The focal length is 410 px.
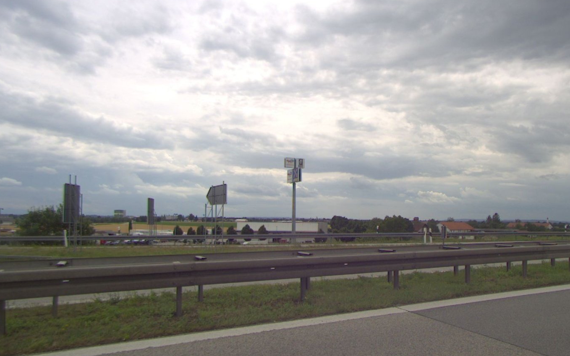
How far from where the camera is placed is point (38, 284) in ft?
15.7

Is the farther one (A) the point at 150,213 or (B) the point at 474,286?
(A) the point at 150,213

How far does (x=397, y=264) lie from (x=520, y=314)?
2122mm

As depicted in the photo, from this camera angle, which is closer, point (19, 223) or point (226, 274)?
point (226, 274)

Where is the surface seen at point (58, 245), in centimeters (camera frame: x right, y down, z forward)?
(-382, 110, 723)

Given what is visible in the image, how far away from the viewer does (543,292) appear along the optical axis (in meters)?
7.15

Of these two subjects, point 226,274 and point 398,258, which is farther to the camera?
point 398,258

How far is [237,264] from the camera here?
19.1 ft

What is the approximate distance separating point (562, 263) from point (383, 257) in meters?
7.15

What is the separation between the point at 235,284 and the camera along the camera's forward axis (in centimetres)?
776

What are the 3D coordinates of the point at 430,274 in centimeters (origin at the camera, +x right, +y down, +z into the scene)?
(327, 208, 900)

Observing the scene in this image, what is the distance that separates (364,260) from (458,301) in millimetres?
1629

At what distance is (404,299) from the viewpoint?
6511mm

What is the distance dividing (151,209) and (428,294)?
99.5ft

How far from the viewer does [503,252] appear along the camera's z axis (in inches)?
339

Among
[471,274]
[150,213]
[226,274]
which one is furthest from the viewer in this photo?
[150,213]

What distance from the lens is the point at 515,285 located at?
7.86 metres

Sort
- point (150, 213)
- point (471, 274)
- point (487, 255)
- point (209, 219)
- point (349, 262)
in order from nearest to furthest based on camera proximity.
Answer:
point (349, 262) < point (487, 255) < point (471, 274) < point (209, 219) < point (150, 213)

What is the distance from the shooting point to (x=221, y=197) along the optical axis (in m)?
21.0

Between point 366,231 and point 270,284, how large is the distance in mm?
25926

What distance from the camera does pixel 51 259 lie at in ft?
19.9

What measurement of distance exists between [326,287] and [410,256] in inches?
64.6

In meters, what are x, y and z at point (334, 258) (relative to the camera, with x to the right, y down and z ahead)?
(0.80, 1.26, 6.59)
